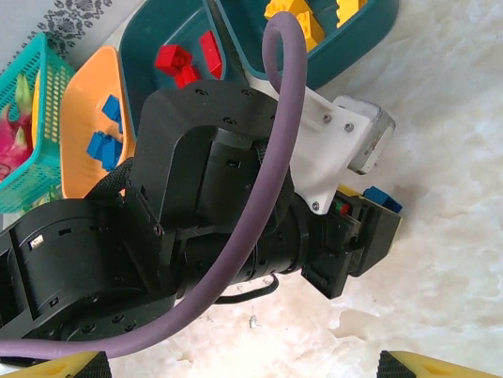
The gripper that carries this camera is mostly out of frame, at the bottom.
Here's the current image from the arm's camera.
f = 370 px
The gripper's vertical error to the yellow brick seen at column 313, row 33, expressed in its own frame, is 9.0cm up.
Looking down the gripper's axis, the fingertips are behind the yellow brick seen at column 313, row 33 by 36.3cm.
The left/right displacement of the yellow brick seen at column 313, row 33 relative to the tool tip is 7.5cm right.
